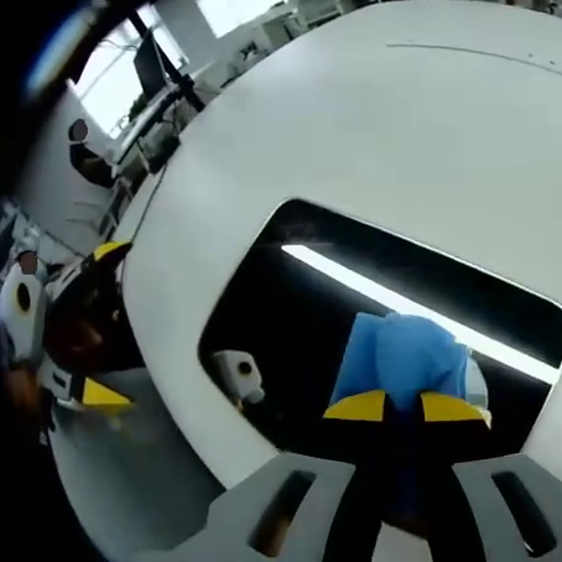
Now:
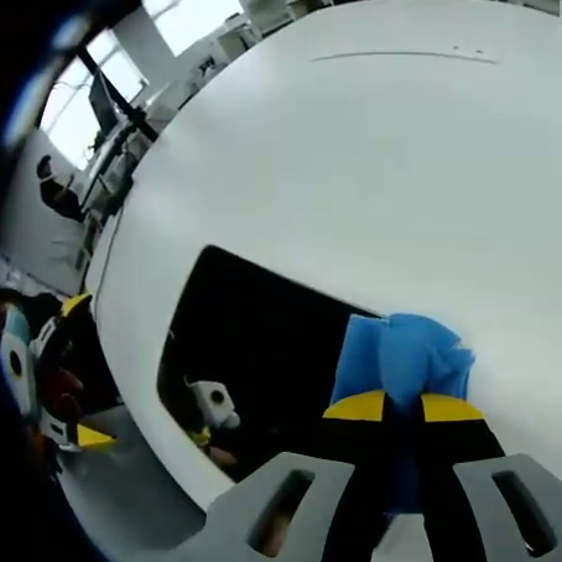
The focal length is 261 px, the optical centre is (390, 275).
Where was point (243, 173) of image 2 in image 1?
[312, 139]
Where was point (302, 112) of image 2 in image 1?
[372, 91]
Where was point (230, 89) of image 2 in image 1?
[282, 68]
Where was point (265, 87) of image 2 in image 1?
[324, 67]
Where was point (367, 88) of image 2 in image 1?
[436, 77]
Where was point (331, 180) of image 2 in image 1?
[415, 152]
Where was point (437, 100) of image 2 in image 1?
[505, 97]
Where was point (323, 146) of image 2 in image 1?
[402, 122]
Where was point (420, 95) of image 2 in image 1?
[489, 91]
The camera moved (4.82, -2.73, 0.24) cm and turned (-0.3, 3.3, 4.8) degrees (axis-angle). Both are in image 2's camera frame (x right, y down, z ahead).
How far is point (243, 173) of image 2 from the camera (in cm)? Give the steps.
In image 1: (312, 139)
Lens distortion: too large to triangulate
Estimated depth: about 22.6 cm
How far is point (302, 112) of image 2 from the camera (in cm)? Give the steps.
In image 1: (372, 91)
Lens distortion: too large to triangulate
Estimated depth: about 24.8 cm
